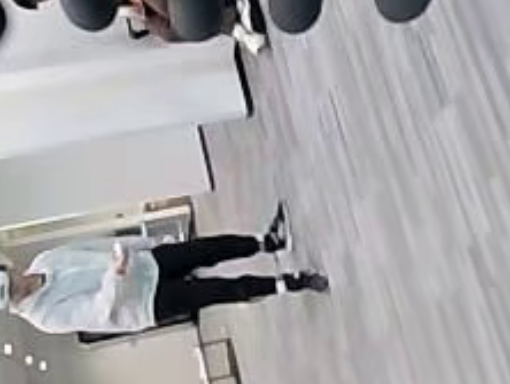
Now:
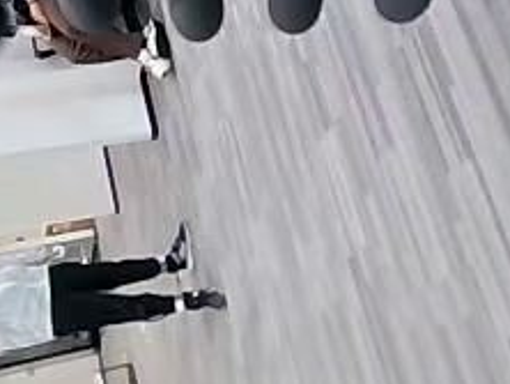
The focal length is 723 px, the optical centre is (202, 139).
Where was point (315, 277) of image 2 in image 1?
[430, 264]
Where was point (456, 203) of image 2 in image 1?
out of view
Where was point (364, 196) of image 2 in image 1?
[488, 179]
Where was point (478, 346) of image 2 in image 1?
out of view
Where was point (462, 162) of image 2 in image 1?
out of view
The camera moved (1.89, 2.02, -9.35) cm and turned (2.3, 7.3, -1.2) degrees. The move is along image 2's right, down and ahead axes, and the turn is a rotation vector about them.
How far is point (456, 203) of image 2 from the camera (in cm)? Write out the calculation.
Same point in image 1: out of view, so can't triangulate
Depth by eye ≈ 119.0 cm
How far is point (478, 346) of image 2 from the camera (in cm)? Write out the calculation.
Same point in image 1: out of view, so can't triangulate
Depth by eye ≈ 119.2 cm
